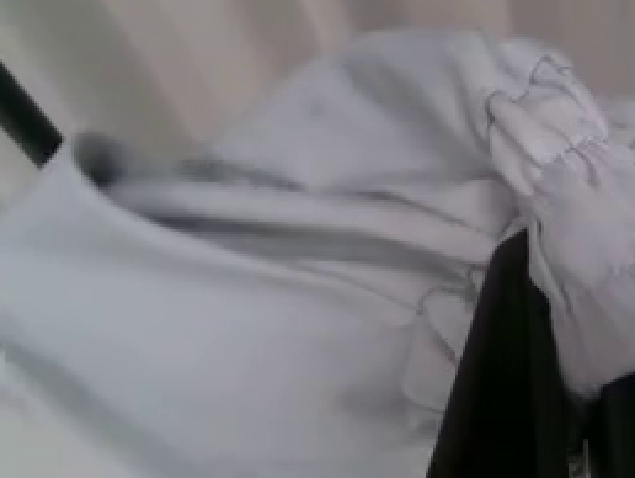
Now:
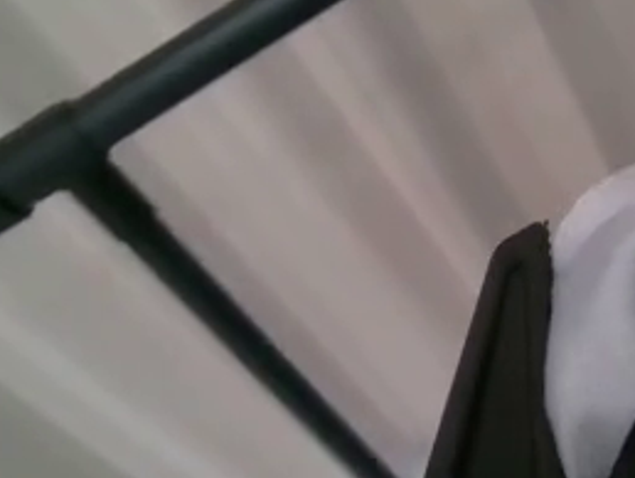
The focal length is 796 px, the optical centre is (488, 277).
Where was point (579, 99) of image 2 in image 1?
out of view
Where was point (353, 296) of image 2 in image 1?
[206, 50]
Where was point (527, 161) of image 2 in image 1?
out of view
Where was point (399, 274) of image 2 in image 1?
[261, 41]
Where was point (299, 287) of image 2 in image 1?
[148, 24]
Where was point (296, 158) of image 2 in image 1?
out of view
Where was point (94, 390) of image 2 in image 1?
out of view
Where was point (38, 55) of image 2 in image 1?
out of view
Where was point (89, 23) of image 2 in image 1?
out of view
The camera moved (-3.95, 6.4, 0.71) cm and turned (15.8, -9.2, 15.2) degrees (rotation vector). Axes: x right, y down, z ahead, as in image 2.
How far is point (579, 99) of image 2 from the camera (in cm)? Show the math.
In image 1: out of view, so can't triangulate
Estimated depth ≈ 118.9 cm
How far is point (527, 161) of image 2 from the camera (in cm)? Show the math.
In image 1: out of view, so can't triangulate
Estimated depth ≈ 122.3 cm
